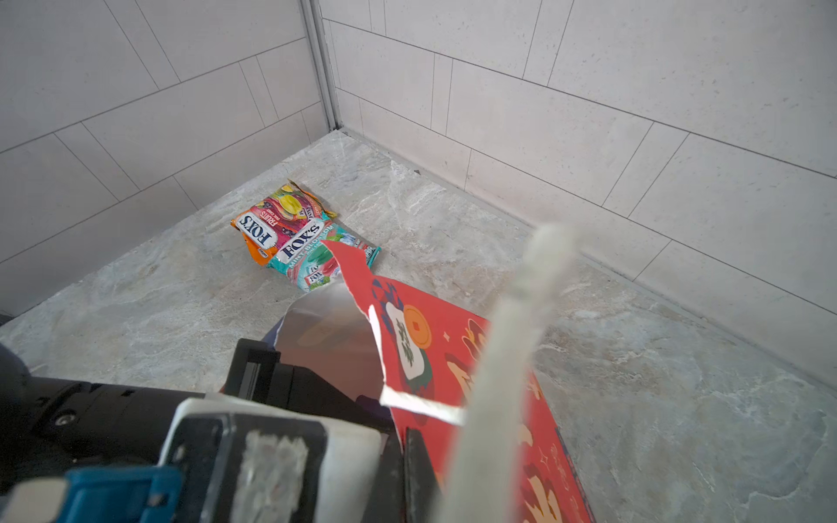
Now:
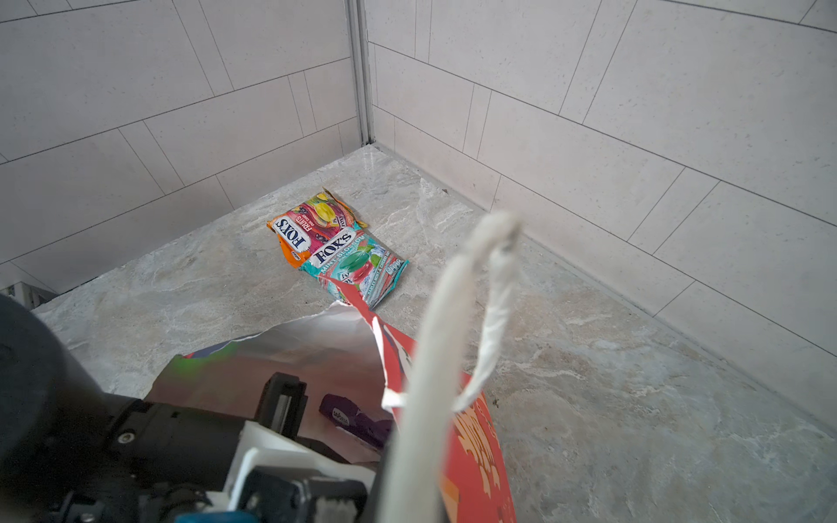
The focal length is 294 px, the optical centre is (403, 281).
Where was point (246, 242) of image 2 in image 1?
[210, 243]
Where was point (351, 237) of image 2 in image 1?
[319, 228]
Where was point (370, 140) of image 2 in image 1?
[337, 125]
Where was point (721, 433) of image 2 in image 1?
[703, 391]
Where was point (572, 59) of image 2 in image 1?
[531, 16]
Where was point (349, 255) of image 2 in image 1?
[317, 247]
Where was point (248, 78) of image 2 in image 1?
[194, 67]
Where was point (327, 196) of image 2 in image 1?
[292, 188]
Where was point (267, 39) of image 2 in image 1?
[209, 22]
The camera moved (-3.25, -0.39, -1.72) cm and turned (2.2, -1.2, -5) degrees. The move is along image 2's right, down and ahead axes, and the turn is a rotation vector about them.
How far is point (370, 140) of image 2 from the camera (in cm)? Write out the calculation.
Match in image 1: (337, 125)
Lens distortion: small, but non-square pixels can throw off triangulation
Depth ≈ 81.7 cm
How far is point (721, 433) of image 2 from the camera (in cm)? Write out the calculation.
Match in image 1: (703, 391)
Lens distortion: small, but non-square pixels can throw off triangulation
Depth ≈ 37.0 cm
